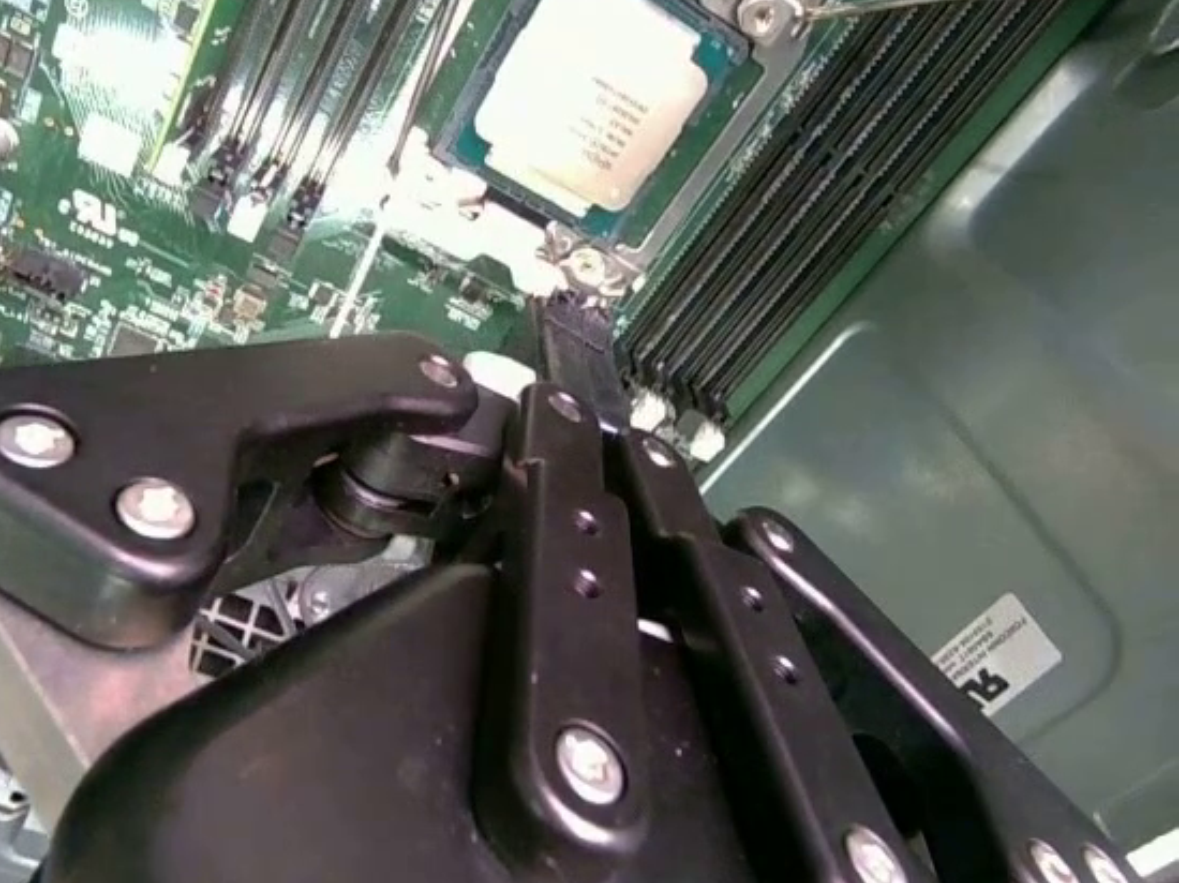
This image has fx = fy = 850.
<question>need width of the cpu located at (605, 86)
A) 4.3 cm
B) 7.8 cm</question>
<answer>A) 4.3 cm</answer>
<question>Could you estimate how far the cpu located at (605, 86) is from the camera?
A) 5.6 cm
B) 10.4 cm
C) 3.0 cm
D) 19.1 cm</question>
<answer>D) 19.1 cm</answer>
